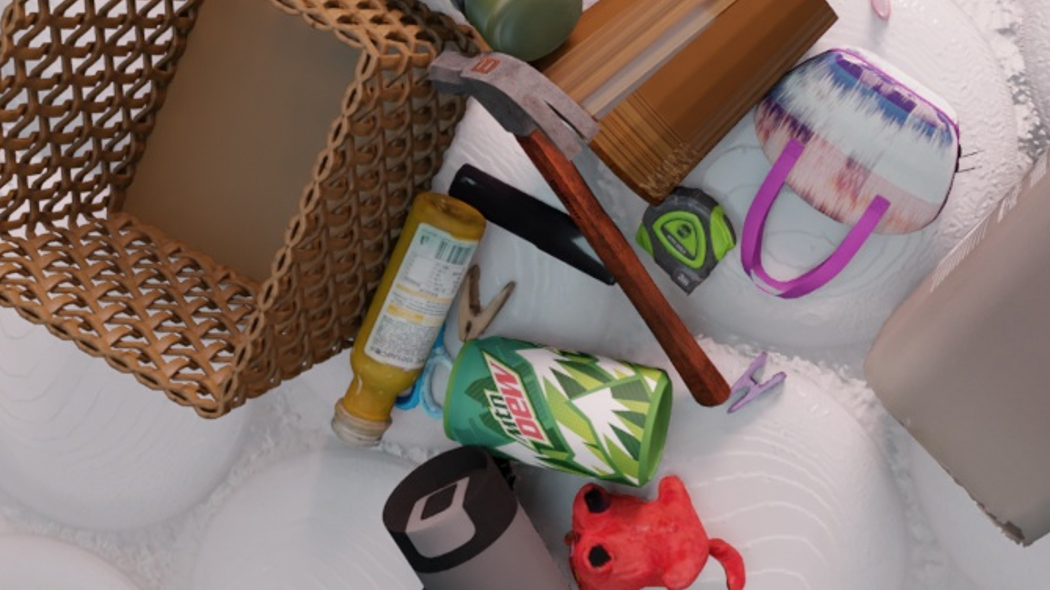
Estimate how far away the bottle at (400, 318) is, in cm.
101.4
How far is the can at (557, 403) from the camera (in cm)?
99.6
